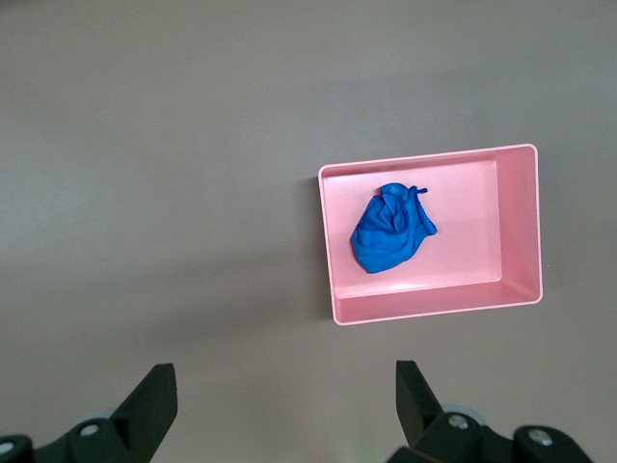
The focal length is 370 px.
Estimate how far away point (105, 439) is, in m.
0.100
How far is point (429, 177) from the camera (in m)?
0.631
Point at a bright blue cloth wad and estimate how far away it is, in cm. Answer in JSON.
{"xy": [392, 227], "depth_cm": 60.8}
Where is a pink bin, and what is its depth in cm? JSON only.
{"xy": [480, 262], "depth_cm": 65.0}
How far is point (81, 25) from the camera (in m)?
0.600
